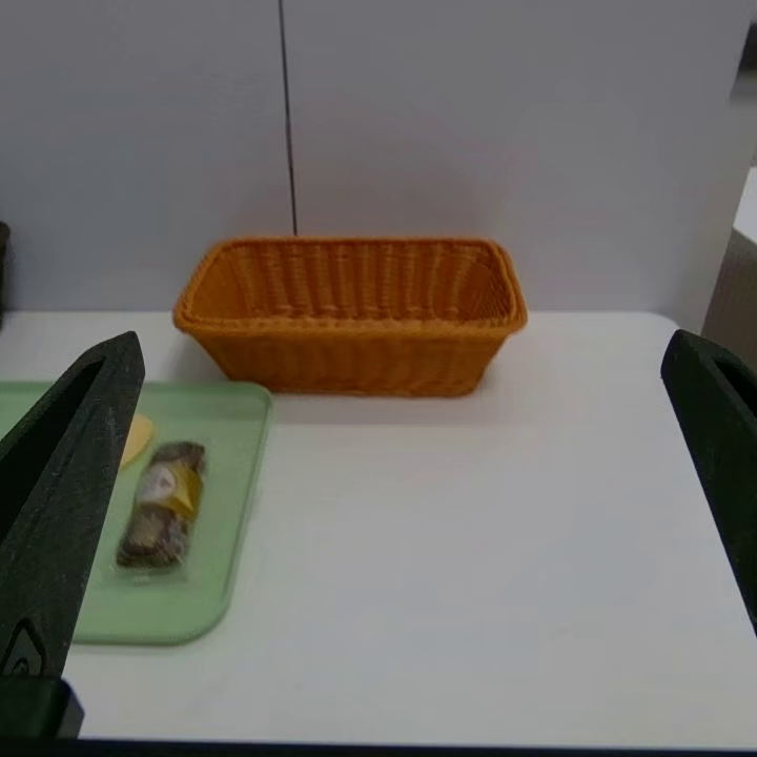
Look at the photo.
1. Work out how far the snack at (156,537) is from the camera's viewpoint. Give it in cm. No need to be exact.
Somewhere near 43 centimetres.
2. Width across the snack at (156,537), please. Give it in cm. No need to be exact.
4 centimetres wide.
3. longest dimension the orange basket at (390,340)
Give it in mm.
Roughly 284 millimetres at its longest.
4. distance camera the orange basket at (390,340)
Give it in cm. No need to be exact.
I'd estimate 54 centimetres.
